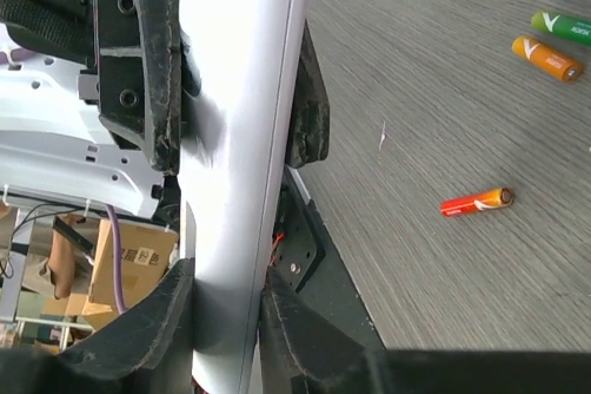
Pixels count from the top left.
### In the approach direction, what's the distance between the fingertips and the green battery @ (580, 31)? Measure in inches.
5.1 in.

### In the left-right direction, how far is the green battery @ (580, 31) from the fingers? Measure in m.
Right 0.170 m.

